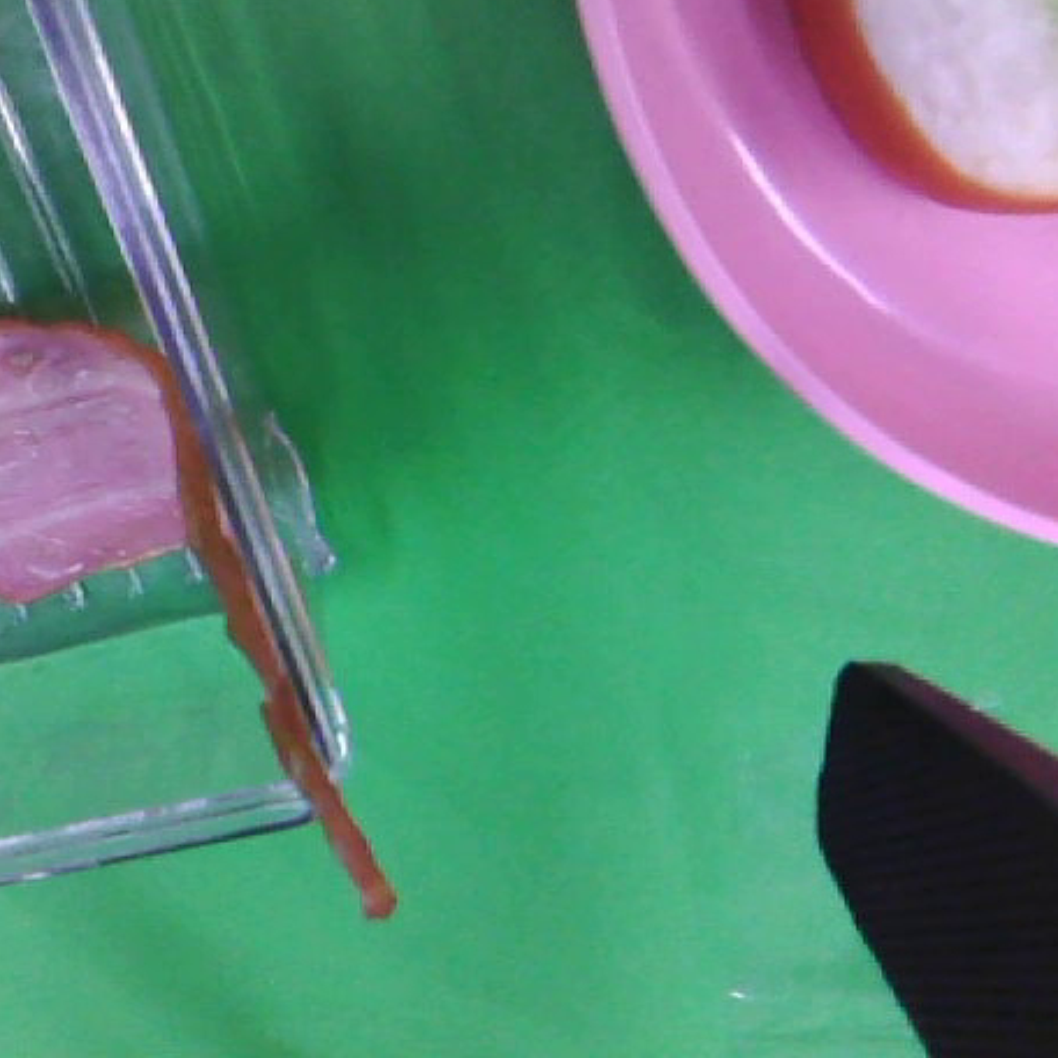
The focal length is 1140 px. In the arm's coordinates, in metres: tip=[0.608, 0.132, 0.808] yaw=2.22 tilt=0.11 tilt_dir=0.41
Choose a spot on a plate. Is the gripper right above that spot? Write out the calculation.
Plate: pixel (936, 328)
Where the gripper would land: (368, 425)
Offset right in the picture ≈ 0.082 m
Offset up in the picture ≈ 0.026 m
Picture right, in the arm's axes = (cos(yaw), sin(yaw)) = (cos(2.22), sin(2.22)) = (-0.605, 0.797)
Picture up, in the arm's axes = (-sin(yaw), cos(yaw)) = (-0.797, -0.605)
Move = offset right · picture right + offset up · picture up = 0.082 · (-0.605, 0.797) + 0.026 · (-0.797, -0.605) = (-0.070, 0.050) m
Goal = tip + move = (0.608, 0.132) + (-0.070, 0.050) = (0.538, 0.182) m
Length of the move = √((-0.070)² + 0.050²) = 0.086 m
Lined up (within 0.02 m)? 0.086 ≥ 0.02, so no
